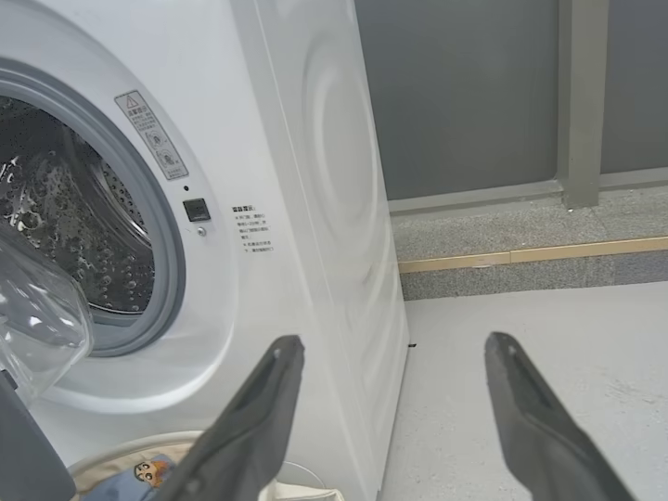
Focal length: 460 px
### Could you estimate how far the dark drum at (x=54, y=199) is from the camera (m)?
Roughly 0.618 meters

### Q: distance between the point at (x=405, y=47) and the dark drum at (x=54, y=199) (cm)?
Roughly 99.4 centimeters

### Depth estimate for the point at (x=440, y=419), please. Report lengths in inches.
Roughly 32.0 inches

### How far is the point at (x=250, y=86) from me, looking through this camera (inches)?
Roughly 16.9 inches

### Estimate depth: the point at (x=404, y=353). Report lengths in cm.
Roughly 95.0 centimeters

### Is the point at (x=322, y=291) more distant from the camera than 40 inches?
No

